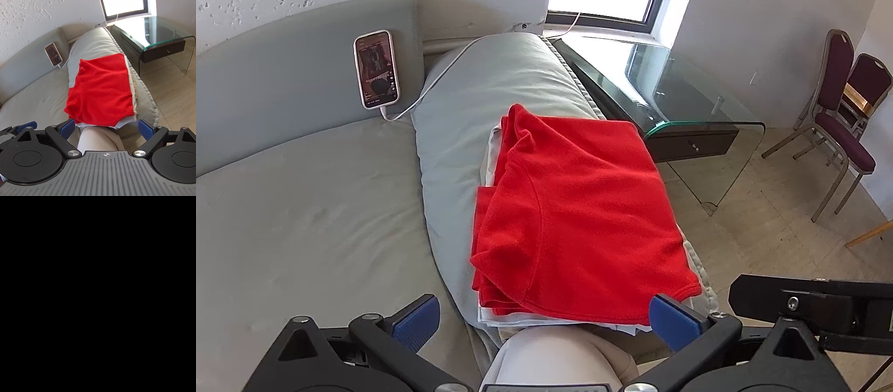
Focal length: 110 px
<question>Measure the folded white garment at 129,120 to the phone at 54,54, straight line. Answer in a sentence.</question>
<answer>My estimate is 67.0 cm.</answer>
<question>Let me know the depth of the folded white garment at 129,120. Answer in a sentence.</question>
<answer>It's 31.7 cm away.</answer>
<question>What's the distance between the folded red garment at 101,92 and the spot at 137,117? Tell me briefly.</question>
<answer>Around 14.1 cm.</answer>
